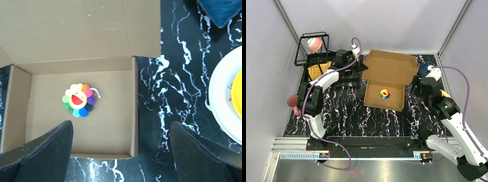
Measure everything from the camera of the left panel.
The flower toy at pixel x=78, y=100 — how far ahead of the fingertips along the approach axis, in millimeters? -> 194
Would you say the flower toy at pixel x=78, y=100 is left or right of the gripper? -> left
